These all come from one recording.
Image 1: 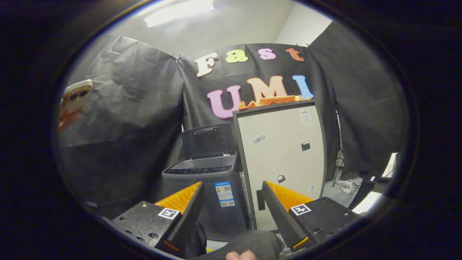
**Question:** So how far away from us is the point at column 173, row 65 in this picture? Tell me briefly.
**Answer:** 86.9 cm, roughly.

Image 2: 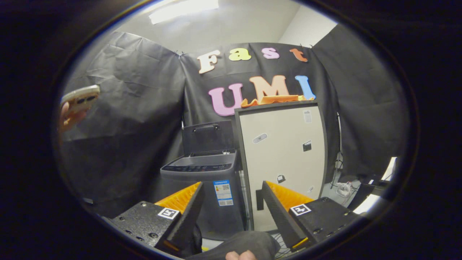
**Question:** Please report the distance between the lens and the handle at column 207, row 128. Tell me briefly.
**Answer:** I'd estimate 71.3 cm.

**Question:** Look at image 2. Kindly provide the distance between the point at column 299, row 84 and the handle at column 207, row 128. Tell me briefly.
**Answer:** That's roughly 88.7 cm.

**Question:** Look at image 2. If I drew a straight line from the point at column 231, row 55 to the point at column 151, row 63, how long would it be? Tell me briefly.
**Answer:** About 75.5 cm.

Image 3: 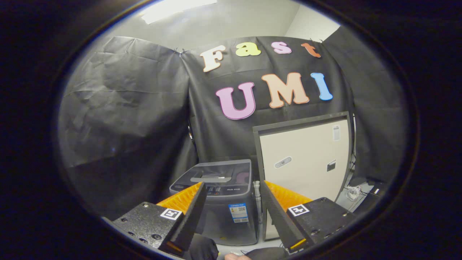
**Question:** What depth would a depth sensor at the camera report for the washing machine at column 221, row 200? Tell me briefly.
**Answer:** Looks like 35.3 cm.

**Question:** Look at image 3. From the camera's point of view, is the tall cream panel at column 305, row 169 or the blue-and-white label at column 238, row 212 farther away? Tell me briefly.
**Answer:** The farther one is the blue-and-white label.

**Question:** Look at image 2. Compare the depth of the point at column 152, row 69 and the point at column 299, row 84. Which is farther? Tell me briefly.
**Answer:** The point at column 299, row 84, by depth.

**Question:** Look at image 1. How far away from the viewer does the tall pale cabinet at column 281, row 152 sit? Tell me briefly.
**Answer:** It's roughly 41.0 cm from the lens.

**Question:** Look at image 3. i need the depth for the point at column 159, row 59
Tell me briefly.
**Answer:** Close to 59.8 cm.

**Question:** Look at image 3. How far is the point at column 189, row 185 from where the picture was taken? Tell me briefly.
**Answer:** Depth: 46.3 cm.

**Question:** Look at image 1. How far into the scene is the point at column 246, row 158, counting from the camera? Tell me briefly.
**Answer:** Its depth is about 41.5 cm.

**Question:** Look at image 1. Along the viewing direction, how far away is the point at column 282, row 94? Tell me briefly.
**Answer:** I'd estimate 85.6 cm.

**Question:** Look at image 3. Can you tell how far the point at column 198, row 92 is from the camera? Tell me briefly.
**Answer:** 85.6 cm.

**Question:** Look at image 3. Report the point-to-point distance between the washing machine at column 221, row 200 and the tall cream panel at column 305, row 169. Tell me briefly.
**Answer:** They're about 30.6 cm apart.

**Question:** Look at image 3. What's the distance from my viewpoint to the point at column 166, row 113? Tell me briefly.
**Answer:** Estimated at 62.8 cm.

